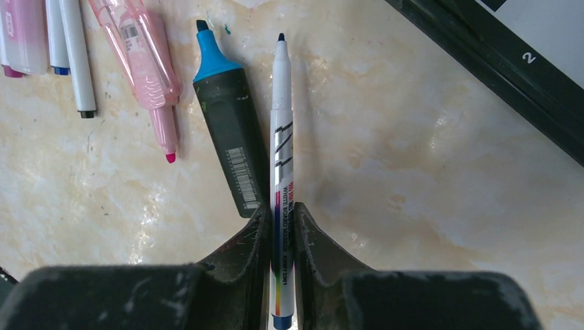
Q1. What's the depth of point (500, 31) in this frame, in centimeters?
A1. The depth is 9.5 centimeters.

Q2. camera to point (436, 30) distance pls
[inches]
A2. Estimated at 4.0 inches.

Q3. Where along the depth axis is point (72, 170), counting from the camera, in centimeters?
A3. Looks like 21.0 centimeters.

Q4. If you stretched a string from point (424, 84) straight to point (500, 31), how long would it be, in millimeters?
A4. Around 33 millimeters, point to point.

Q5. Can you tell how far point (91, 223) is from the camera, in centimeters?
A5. I'd estimate 21.9 centimeters.

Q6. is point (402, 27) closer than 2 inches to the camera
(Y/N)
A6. N

